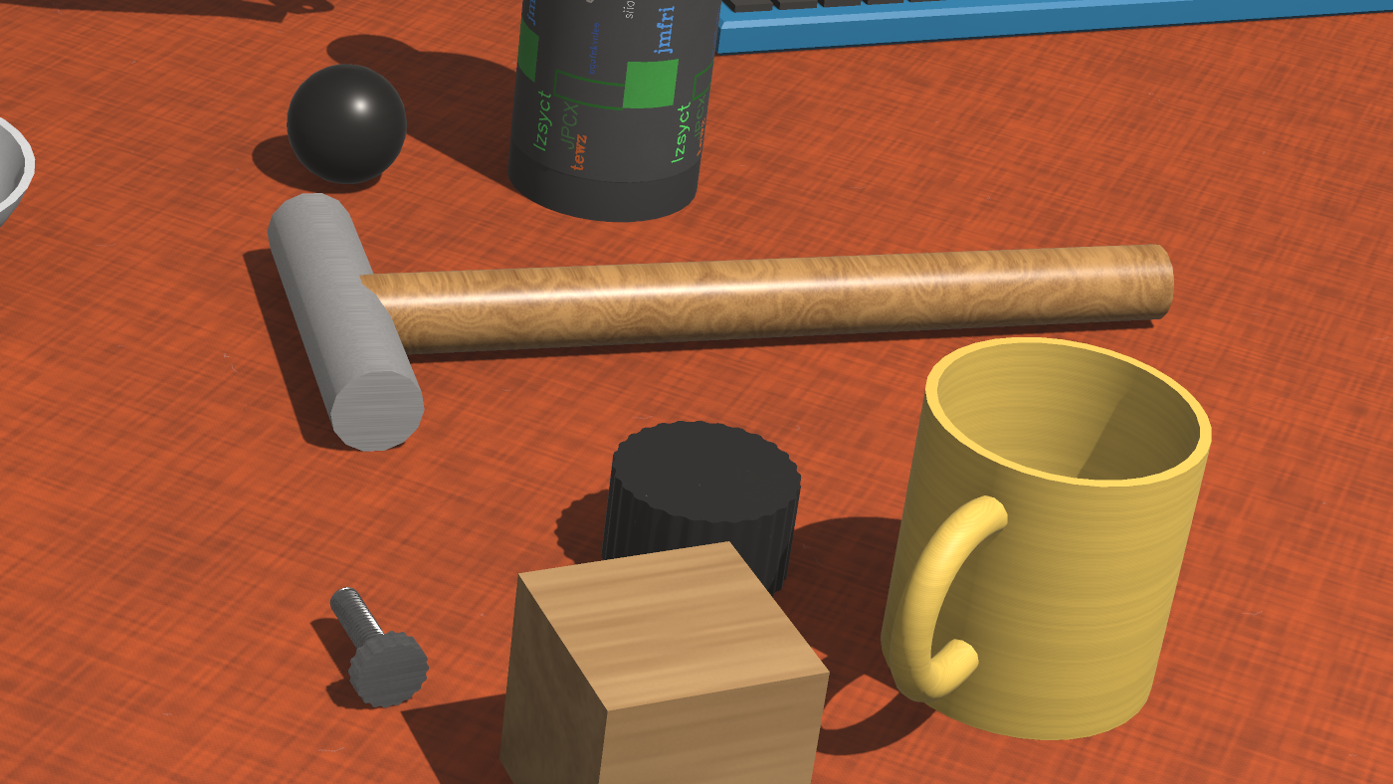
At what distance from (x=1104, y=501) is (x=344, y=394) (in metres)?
0.226

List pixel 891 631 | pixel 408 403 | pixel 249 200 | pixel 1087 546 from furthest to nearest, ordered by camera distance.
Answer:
pixel 249 200 > pixel 408 403 > pixel 891 631 > pixel 1087 546

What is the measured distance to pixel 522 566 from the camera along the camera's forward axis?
0.764 metres

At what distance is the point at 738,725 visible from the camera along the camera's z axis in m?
0.640

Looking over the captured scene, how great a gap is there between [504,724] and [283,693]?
60 mm

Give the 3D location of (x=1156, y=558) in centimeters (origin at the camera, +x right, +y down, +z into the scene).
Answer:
(11.5, 4.2, 70.5)

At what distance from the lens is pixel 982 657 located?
71.4cm

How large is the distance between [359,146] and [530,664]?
0.308m

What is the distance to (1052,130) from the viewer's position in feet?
3.453

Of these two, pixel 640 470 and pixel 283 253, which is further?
pixel 283 253

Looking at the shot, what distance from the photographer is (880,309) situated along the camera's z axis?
884 millimetres

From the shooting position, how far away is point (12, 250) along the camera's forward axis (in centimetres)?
88.2

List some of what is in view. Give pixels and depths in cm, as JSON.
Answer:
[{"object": "mug", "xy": [1042, 541], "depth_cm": 69.3}, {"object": "bolt", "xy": [378, 654], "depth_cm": 69.3}]

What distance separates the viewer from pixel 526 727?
67.0cm

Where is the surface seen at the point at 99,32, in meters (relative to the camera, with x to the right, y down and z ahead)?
(-0.218, -0.131, 1.030)

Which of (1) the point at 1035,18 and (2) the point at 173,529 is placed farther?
(1) the point at 1035,18

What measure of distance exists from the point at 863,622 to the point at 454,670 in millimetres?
114

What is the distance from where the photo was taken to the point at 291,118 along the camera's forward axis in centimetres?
93.2
